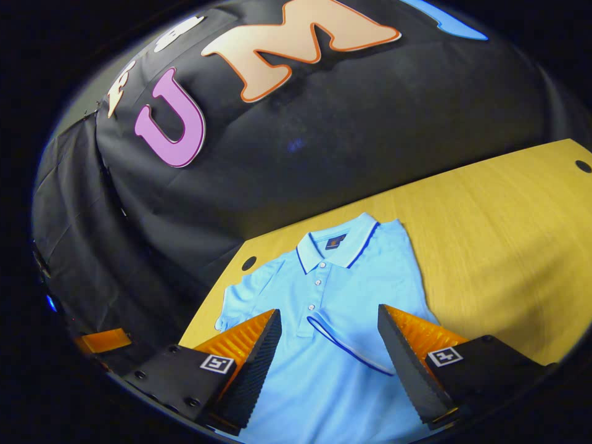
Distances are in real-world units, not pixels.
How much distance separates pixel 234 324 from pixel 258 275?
0.142m

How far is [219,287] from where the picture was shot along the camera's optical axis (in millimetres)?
507

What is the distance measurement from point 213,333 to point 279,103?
0.554 m

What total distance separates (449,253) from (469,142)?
0.287 metres

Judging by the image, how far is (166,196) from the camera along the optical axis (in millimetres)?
534

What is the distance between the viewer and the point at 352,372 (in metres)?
0.141

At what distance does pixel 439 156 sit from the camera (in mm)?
300

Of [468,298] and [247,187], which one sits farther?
[247,187]

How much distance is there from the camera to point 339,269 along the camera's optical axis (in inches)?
11.97

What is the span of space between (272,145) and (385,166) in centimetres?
24.6

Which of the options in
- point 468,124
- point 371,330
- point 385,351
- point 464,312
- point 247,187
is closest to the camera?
point 464,312

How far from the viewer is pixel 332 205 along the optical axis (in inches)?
18.66

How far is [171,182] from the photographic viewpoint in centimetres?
51.5

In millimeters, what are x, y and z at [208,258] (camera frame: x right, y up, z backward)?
(-335, -151, -680)

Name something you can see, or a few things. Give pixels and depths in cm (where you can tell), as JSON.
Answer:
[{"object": "table", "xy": [518, 234]}, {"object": "shirt", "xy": [327, 290], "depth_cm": 28.0}, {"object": "folded sleeve", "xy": [345, 345], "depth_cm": 17.5}]

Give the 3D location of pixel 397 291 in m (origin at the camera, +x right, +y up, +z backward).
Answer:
(0.117, -0.093, -0.196)

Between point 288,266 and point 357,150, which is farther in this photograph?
point 288,266

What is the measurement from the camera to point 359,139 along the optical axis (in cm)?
34.1
